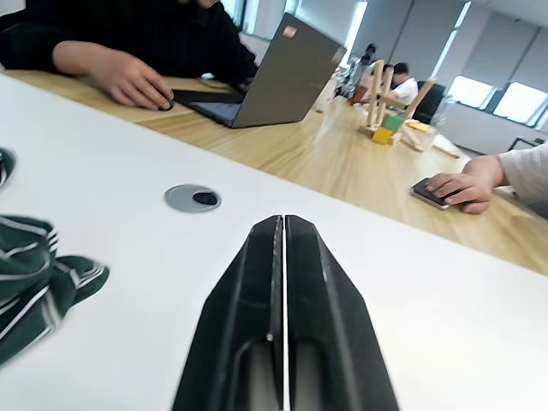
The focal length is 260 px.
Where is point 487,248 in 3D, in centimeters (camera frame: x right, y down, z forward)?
(32.4, 4.8, 40.0)

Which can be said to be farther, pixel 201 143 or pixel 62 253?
pixel 201 143

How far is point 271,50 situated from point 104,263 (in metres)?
0.451

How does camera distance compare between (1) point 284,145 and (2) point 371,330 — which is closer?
(2) point 371,330

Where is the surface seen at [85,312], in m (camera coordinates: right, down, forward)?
(-0.118, 0.059, 0.161)

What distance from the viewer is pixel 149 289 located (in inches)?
7.43

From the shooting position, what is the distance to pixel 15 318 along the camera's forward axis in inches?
5.58

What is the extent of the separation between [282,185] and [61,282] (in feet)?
0.919

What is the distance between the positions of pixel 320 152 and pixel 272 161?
0.156 meters

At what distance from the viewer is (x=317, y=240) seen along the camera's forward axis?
0.074m

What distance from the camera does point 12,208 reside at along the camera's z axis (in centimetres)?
21.2

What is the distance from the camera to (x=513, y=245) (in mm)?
433

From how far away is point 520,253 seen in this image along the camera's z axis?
41.6cm

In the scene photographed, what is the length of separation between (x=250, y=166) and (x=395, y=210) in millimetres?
247

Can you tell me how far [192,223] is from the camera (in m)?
0.264

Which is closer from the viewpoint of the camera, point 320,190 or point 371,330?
point 371,330

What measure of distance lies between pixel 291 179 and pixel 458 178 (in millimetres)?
335

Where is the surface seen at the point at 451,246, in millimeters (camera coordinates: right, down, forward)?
(251, 42, 374)

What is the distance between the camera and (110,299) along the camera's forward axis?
0.566ft

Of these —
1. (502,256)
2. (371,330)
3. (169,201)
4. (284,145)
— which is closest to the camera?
(371,330)

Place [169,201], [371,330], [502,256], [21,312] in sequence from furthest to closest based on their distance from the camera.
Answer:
1. [502,256]
2. [169,201]
3. [21,312]
4. [371,330]

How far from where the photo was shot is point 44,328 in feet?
0.474

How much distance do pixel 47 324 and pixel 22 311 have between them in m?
0.017
